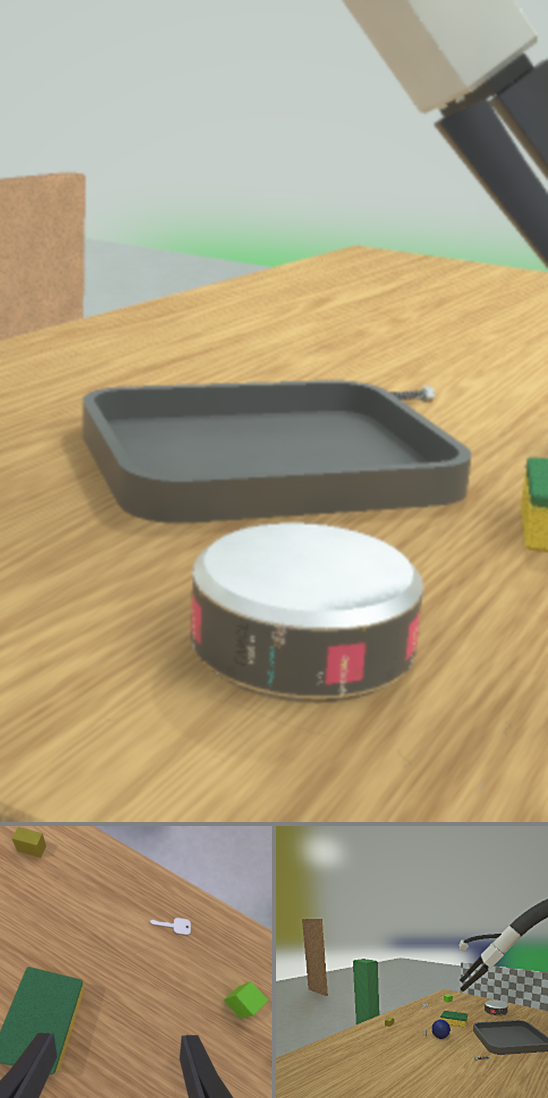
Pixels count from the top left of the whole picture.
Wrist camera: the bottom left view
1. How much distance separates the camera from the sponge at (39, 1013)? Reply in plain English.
Looking through the camera, the sponge at (39, 1013) is about 8.2 inches away.
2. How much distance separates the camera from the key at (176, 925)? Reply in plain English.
Looking through the camera, the key at (176, 925) is about 11.3 inches away.
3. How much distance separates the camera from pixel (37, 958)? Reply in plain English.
Looking through the camera, pixel (37, 958) is about 9.9 inches away.
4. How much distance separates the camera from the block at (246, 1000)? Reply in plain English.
Looking through the camera, the block at (246, 1000) is about 9.5 inches away.
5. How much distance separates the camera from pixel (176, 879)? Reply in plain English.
Looking through the camera, pixel (176, 879) is about 12.5 inches away.
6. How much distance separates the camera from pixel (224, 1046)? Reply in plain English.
Looking through the camera, pixel (224, 1046) is about 9.8 inches away.
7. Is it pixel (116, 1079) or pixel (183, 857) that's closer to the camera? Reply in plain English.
When pixel (116, 1079) and pixel (183, 857) are compared by distance to the camera, the closer is pixel (116, 1079).
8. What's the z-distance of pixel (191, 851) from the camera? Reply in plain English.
From the viewpoint of this photo, pixel (191, 851) is 56.3 inches away.
